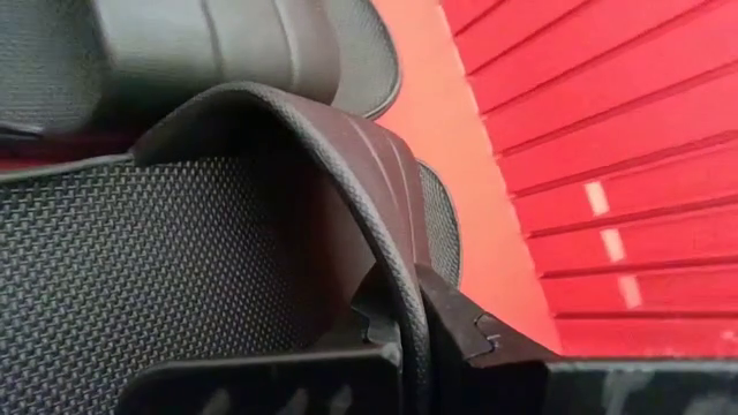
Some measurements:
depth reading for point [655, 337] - 0.206 meters
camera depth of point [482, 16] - 0.249 meters
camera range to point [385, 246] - 0.076 meters
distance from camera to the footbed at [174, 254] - 0.116 meters
